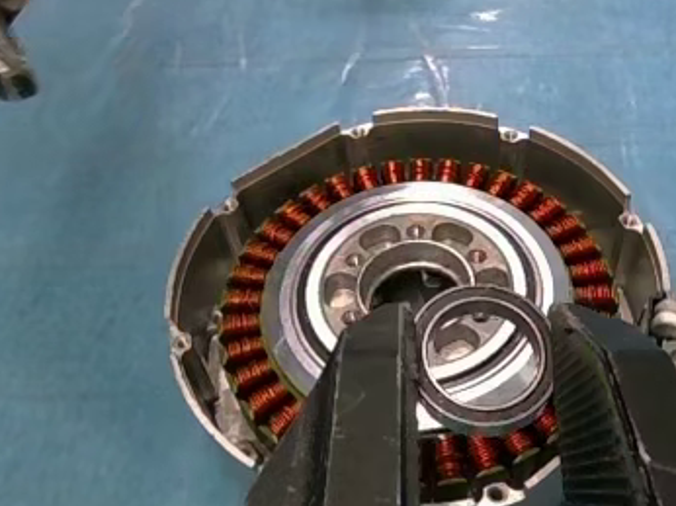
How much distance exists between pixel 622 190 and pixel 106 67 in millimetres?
181

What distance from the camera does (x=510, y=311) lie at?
0.391 ft

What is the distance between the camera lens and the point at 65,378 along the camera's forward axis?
18.6cm

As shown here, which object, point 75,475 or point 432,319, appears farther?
point 75,475

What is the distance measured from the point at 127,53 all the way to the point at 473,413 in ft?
0.636

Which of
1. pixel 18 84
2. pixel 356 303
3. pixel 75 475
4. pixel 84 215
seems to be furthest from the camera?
pixel 84 215

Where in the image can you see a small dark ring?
(485, 356)

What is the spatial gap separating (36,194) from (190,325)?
0.101 m

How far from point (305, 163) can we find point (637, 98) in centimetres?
11.0

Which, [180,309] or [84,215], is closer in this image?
[180,309]

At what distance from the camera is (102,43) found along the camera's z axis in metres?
0.274

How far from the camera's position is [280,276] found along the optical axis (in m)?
0.157

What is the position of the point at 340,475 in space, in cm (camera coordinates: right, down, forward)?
(0.0, 1.9, 6.6)

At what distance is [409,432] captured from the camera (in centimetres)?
7.1

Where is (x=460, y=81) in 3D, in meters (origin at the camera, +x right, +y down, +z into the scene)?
(0.038, -0.053, 0.238)

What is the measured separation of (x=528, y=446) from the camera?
123 mm

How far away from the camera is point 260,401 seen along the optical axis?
14.0 centimetres

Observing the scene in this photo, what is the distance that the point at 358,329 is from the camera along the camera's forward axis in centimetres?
8.9
